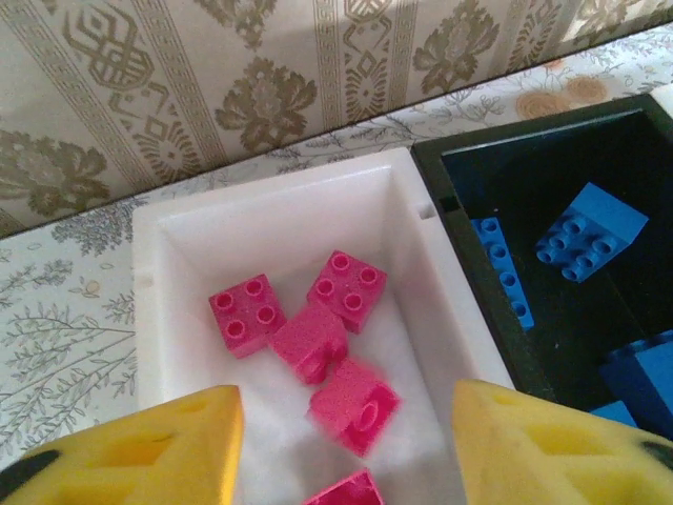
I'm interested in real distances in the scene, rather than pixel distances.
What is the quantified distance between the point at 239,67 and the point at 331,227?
0.385ft

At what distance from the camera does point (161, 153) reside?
0.872 ft

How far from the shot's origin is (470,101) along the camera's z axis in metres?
0.30

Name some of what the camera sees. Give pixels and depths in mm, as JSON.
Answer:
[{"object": "black tray", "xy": [454, 226], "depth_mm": 160}]

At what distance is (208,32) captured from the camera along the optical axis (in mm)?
214

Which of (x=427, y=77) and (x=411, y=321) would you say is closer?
(x=411, y=321)

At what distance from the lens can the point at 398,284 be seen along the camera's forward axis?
21.2 cm

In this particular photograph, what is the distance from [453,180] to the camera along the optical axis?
19.4 cm

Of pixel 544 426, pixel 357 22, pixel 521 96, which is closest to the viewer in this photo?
pixel 544 426

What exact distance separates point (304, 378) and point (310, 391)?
0.02 metres

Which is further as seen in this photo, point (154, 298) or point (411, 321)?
point (411, 321)

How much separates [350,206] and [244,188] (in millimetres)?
48

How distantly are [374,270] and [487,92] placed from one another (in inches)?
7.27

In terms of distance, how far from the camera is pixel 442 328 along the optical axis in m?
0.16

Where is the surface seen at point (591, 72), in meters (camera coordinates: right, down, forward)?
(0.193, -0.139, 0.311)

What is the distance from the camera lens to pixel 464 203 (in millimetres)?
214

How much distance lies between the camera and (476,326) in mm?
143

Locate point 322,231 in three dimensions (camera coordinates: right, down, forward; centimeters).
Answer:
(-0.9, -1.0, 20.0)
